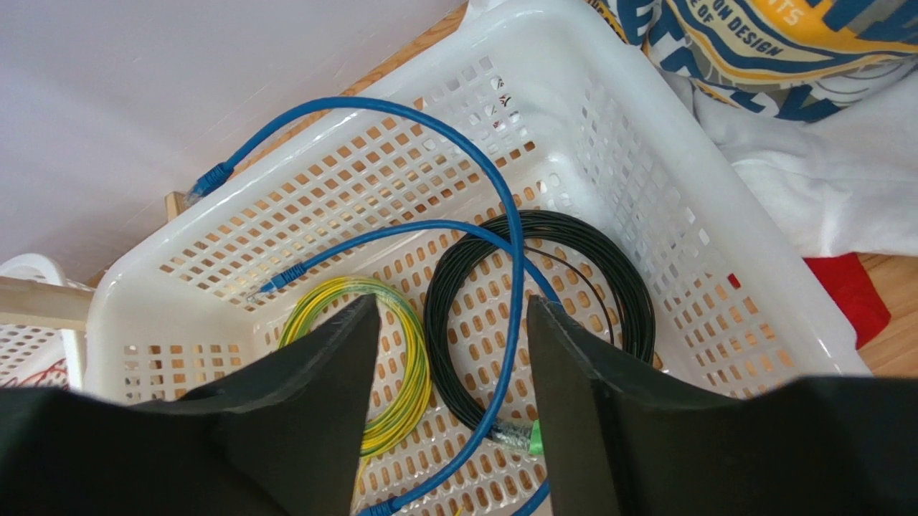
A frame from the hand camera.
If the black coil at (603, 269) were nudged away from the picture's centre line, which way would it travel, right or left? right
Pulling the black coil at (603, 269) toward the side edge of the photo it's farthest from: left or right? left
